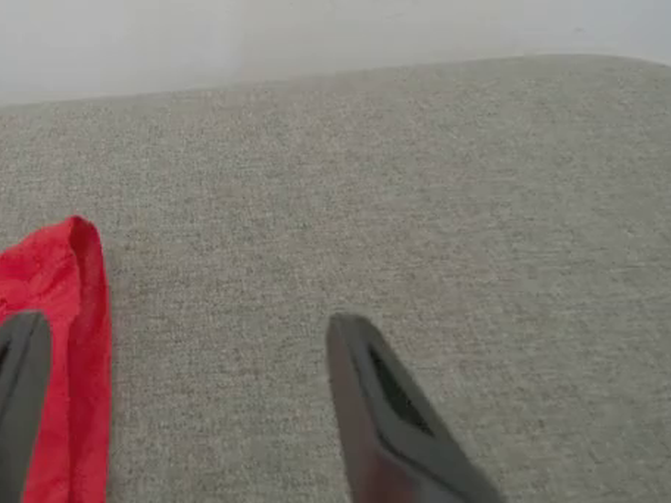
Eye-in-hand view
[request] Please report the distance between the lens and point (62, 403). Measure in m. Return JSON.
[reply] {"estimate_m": 0.173}
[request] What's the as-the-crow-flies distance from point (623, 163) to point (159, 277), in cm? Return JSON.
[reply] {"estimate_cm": 18.1}
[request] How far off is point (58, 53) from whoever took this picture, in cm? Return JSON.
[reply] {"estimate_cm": 44.3}
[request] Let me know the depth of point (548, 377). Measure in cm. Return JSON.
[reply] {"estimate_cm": 20.1}
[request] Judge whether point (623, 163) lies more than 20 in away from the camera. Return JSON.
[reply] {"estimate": false}
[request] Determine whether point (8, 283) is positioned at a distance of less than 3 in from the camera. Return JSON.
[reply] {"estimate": false}
